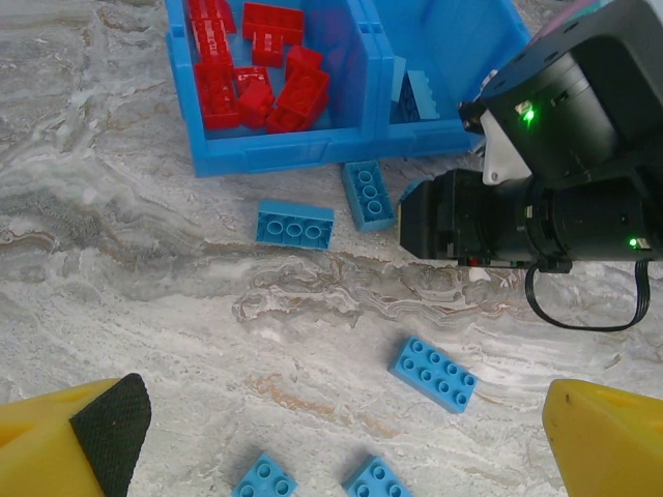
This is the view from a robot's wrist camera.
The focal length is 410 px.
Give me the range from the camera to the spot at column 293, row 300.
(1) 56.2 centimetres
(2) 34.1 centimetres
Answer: (2)
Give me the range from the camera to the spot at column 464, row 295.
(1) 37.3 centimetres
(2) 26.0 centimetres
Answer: (1)
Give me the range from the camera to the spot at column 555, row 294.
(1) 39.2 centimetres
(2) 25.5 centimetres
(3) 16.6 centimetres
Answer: (1)
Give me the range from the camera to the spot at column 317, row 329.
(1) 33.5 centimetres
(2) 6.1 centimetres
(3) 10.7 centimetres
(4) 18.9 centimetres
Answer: (1)
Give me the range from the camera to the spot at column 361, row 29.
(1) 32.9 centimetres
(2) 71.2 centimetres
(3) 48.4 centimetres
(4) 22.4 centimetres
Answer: (1)
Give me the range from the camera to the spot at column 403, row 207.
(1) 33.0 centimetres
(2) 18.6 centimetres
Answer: (1)
